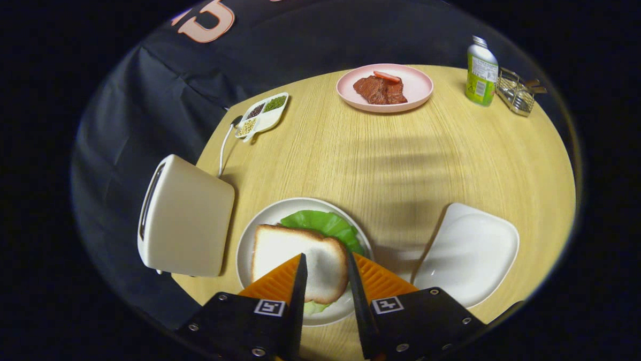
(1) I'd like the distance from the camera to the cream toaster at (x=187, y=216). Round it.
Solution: 8 in
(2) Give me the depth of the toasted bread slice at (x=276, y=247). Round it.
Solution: 7 in
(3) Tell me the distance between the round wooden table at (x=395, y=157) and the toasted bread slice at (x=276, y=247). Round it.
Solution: 9 in
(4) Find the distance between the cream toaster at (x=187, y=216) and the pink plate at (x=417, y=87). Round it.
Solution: 20 in
